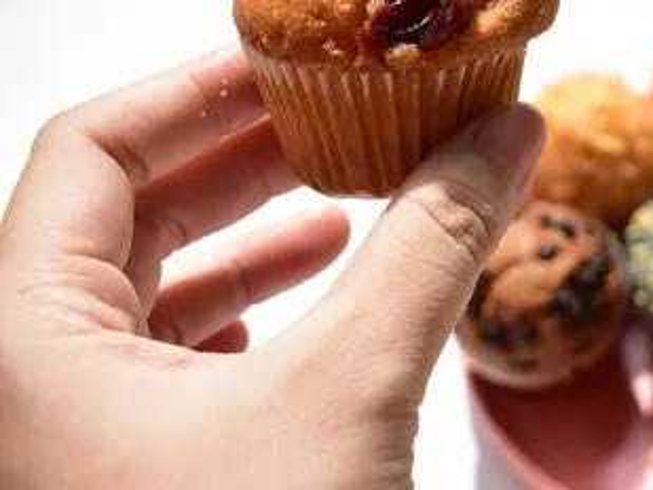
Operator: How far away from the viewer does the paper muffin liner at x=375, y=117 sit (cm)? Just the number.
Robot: 44
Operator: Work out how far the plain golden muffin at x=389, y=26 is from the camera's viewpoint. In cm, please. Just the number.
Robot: 42
